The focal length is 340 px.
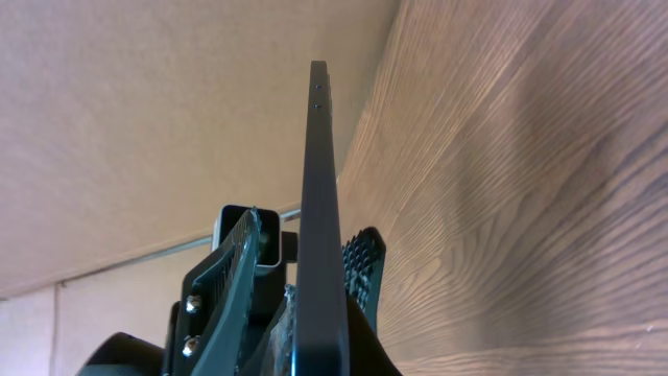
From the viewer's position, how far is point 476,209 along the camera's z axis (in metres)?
0.36

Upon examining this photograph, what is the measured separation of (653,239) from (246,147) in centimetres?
46.2

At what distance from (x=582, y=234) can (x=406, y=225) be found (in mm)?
260

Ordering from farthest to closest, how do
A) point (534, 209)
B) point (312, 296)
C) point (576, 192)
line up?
point (534, 209) > point (576, 192) > point (312, 296)

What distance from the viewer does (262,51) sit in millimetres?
376

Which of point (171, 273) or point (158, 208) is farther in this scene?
point (171, 273)

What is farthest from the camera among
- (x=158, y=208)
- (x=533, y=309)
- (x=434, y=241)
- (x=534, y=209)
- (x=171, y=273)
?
(x=171, y=273)

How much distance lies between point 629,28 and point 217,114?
39.8cm

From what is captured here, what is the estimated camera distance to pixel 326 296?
6.6 centimetres

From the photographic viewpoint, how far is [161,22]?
0.998 feet

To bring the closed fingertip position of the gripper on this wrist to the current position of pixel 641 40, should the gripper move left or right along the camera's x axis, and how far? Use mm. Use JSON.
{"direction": "right", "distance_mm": 186}

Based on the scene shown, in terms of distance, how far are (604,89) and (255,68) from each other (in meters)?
0.33

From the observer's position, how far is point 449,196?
40.1 cm

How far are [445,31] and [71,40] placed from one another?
34.3cm

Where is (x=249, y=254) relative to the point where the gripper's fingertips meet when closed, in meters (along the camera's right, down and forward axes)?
(-0.031, -0.009, 0.036)

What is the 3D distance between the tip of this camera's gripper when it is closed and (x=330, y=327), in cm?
3.6

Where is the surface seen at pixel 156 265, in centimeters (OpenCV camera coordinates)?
(-43.1, 19.6, 82.8)

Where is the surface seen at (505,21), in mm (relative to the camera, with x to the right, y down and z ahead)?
(144, -135, 276)

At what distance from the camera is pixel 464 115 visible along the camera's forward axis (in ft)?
1.13

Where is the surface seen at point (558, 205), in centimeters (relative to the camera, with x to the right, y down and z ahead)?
(18.7, 1.6, 27.6)

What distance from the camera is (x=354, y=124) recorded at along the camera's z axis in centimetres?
57.5

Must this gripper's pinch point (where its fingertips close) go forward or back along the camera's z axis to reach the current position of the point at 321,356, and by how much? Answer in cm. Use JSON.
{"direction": "back", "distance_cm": 3.6}

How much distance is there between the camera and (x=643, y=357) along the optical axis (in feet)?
0.81

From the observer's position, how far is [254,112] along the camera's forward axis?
455mm

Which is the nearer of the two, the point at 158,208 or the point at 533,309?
the point at 533,309

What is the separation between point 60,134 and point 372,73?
384mm

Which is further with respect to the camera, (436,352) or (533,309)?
(436,352)
